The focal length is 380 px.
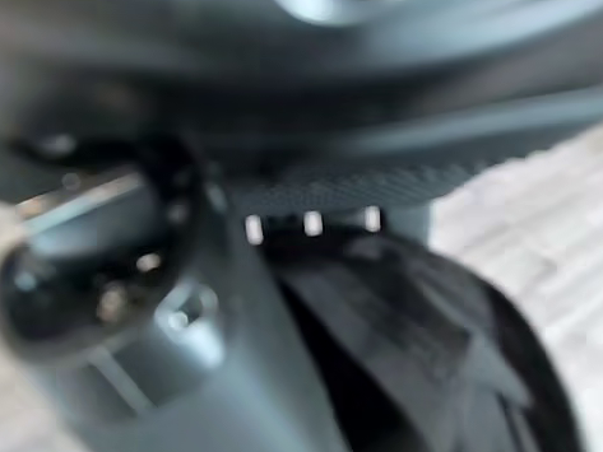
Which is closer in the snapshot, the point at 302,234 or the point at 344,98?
the point at 344,98

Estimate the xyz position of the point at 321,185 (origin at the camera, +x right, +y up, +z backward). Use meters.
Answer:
(0.006, 0.011, -0.108)

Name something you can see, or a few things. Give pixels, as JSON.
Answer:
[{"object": "black garment", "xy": [444, 392]}]

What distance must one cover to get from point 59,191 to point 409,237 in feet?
0.404

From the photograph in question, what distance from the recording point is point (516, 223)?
2.777 ft

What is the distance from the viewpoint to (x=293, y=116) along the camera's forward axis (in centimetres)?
6.4

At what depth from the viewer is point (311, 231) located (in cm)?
14.2

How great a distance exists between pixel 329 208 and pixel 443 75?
0.067 m

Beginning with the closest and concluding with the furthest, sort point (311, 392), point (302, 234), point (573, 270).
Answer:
point (311, 392) < point (302, 234) < point (573, 270)

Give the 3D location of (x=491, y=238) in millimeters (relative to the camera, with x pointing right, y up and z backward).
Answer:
(432, -29, -835)

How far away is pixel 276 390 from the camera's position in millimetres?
67

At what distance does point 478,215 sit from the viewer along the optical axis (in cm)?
86.3

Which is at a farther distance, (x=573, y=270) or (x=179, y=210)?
(x=573, y=270)

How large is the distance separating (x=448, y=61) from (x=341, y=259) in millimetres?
85

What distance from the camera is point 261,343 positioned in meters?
0.066

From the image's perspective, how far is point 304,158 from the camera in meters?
0.069

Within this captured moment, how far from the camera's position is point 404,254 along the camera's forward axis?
14.5 centimetres

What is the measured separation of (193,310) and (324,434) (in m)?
0.042
